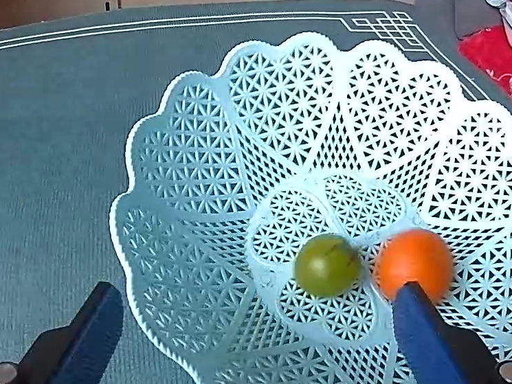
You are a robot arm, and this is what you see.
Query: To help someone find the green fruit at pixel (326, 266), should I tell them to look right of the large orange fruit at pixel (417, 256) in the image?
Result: no
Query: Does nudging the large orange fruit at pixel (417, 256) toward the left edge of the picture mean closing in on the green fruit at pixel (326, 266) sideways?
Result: yes
